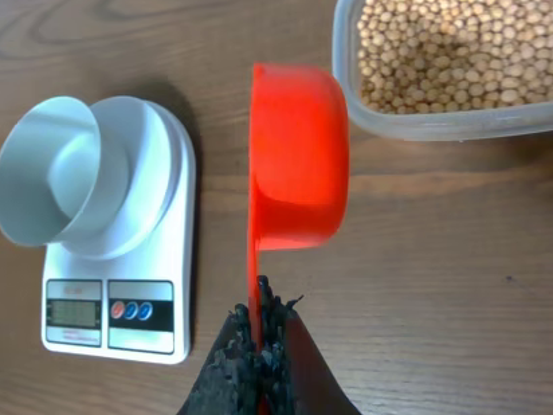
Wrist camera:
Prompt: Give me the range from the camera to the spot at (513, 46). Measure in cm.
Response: 24 cm

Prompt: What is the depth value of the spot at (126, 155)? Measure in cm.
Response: 34 cm

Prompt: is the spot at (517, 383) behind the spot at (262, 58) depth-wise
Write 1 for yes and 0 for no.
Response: 0

